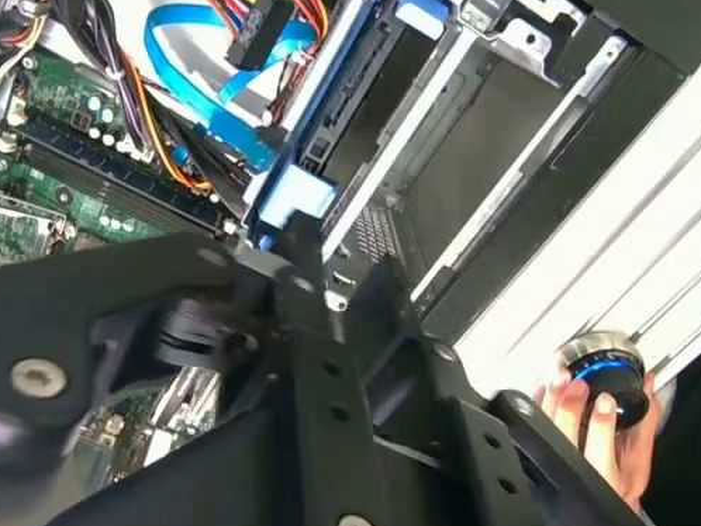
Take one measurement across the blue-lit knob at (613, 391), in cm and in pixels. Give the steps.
Actual size ≈ 7.5 cm
Edges: (588, 334), (629, 426)
Apparent size = √((629 − 588)² + (426 − 334)²) = 101 px
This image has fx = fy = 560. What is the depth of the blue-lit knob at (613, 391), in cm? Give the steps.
Depth = focal length × actual size / apparent size = 560 × 7.5 / 101 = 41.6 cm
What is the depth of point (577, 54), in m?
0.18
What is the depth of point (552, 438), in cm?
11.0
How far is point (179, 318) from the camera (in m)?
0.10
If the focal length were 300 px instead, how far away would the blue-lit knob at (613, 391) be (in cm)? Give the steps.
Depth = focal length × actual size / apparent size = 300 × 7.5 / 101 = 22.3 cm
